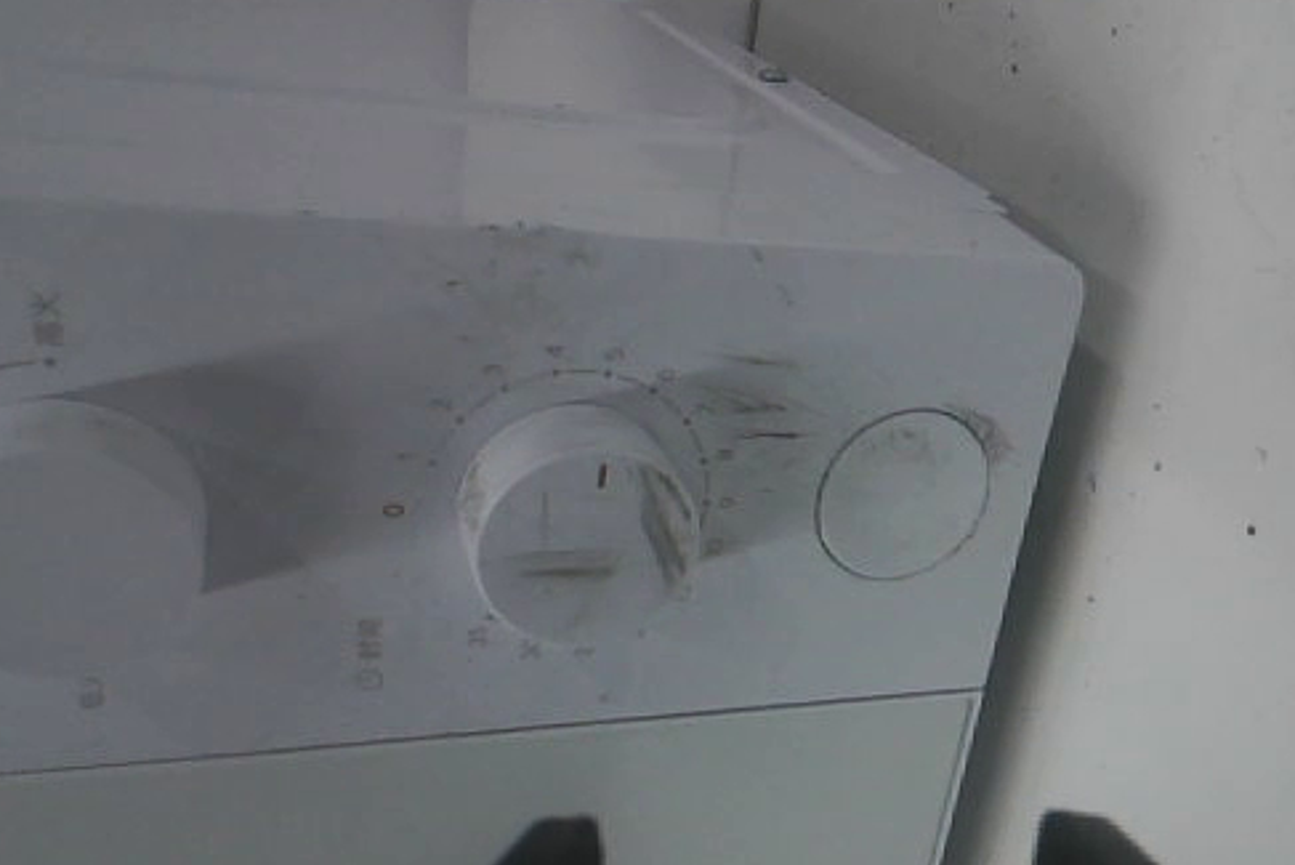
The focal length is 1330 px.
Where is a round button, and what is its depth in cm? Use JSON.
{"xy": [905, 488], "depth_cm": 24.8}
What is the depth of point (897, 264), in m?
0.227
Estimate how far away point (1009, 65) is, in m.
0.303
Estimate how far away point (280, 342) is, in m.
0.197
